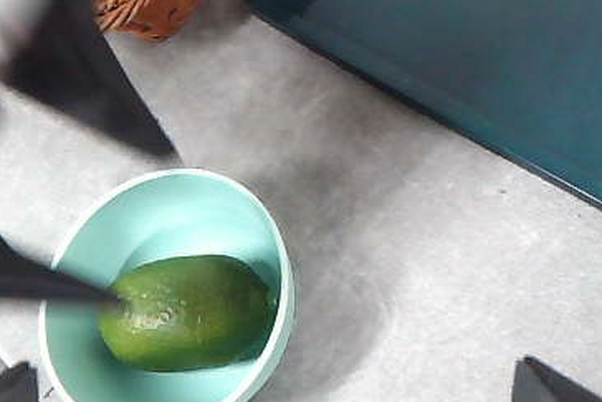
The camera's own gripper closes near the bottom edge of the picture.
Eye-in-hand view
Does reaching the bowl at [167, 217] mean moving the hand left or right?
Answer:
The bowl at [167, 217]? left.
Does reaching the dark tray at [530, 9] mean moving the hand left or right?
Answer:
The dark tray at [530, 9]? right.
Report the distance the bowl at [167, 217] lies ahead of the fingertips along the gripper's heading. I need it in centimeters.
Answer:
24.2 centimeters in the pointing direction.
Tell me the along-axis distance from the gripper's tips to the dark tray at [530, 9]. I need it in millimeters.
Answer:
About 280 millimeters, forward only.
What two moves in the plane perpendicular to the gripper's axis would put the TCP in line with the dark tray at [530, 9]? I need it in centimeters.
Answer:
Go 12.7 centimeters right and 2.8 centimeters up.
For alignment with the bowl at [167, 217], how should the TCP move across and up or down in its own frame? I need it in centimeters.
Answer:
You'd move 5.5 centimeters left and 6.9 centimeters down.
